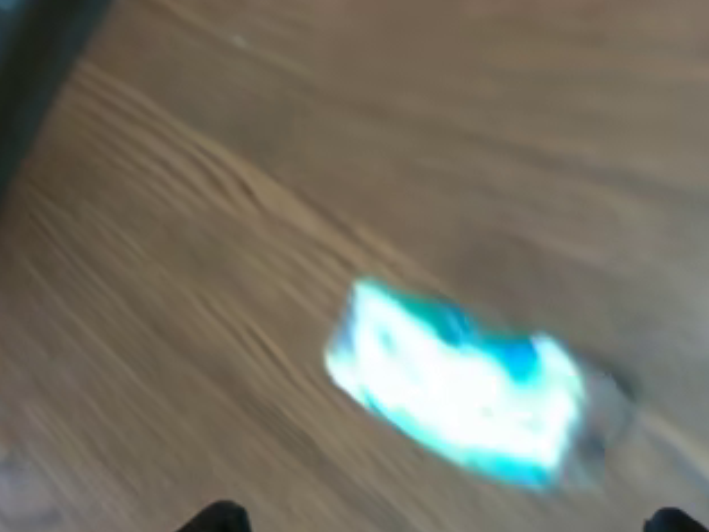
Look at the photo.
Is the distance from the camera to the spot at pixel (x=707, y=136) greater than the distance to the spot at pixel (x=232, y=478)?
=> nope
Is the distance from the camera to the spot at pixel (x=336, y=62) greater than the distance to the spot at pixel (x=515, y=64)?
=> yep
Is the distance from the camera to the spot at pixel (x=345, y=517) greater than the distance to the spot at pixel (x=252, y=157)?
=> nope
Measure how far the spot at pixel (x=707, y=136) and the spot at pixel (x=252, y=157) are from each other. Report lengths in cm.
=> about 17.7 cm
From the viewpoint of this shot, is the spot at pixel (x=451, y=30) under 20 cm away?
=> nope
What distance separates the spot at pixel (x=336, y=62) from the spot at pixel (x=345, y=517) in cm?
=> about 17.4 cm
